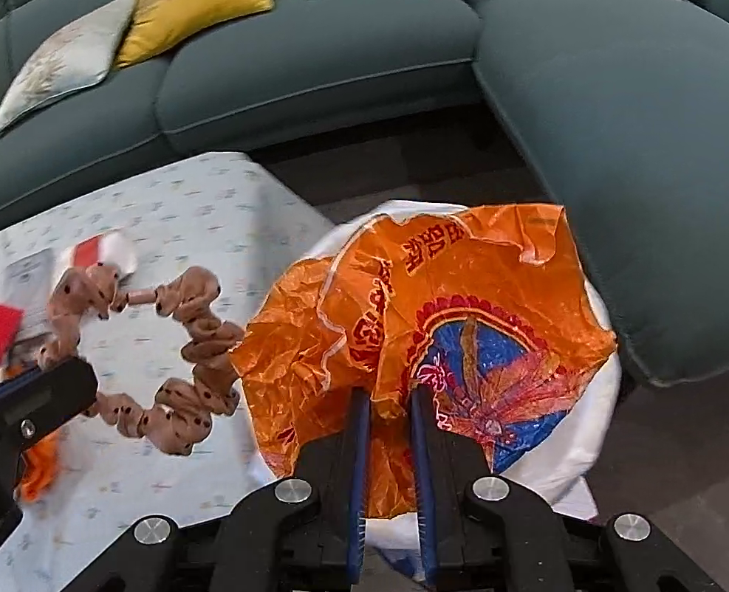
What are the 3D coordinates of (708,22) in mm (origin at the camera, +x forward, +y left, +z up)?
(682, -778, 630)

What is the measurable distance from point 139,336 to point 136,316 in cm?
2.5

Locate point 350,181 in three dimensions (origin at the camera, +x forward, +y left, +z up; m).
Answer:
(1.124, 0.037, 0.287)

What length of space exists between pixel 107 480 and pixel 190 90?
80.2cm

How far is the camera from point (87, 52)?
0.891 metres

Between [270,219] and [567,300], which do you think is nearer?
[567,300]

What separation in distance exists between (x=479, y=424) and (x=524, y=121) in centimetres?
64.0

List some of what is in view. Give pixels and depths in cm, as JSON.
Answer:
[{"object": "orange bag", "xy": [426, 325], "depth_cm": 12.7}]

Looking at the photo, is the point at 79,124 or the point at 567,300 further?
the point at 79,124

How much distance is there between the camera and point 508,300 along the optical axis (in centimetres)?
14.5

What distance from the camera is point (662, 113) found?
51.0cm

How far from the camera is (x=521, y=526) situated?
6.7 cm

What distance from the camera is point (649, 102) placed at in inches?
20.64

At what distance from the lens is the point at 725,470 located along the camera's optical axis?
0.574 m

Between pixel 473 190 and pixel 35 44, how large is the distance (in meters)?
1.501

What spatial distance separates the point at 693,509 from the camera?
1.819ft

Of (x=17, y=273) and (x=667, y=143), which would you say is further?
(x=667, y=143)

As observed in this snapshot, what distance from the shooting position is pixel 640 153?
0.479m
